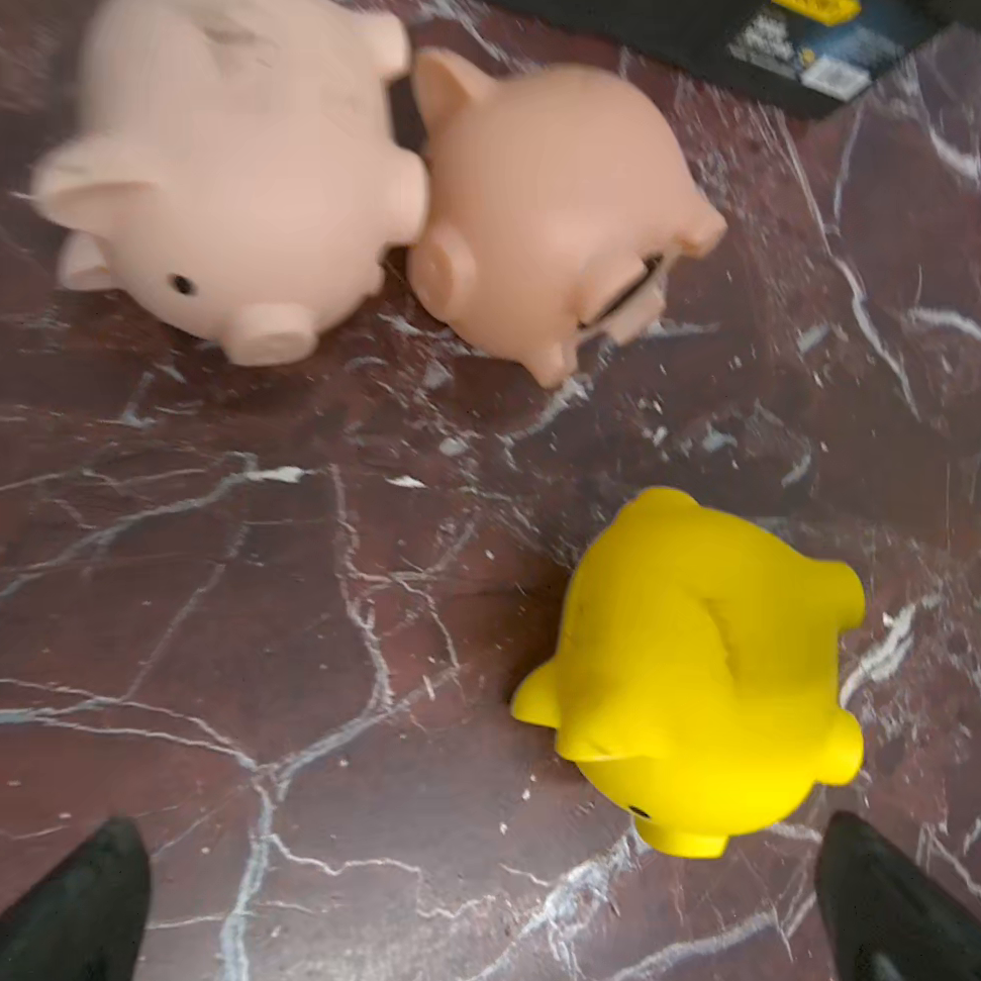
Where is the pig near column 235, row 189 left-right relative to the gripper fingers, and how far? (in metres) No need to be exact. 0.07 m left
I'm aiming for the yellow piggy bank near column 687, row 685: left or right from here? Right
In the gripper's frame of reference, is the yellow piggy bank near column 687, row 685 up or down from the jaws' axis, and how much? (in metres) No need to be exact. 0.07 m down
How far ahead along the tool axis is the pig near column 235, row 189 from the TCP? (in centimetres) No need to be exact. 14 cm
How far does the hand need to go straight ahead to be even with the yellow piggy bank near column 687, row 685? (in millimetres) 104 mm
